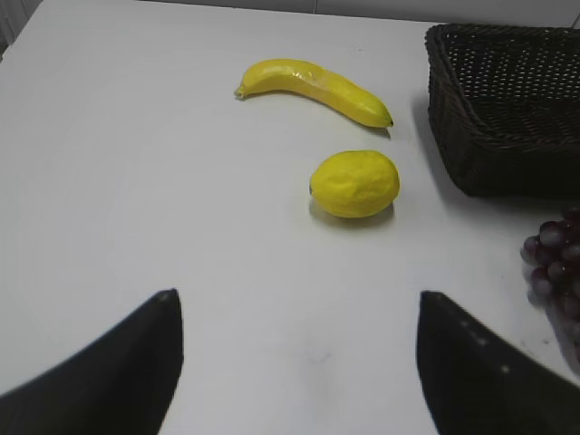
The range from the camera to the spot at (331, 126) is 20 in.
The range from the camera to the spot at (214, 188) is 17 in.
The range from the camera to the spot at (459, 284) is 15 in.
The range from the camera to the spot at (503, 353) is 3 in.
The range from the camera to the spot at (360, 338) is 14 in.
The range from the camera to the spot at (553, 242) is 14 in.
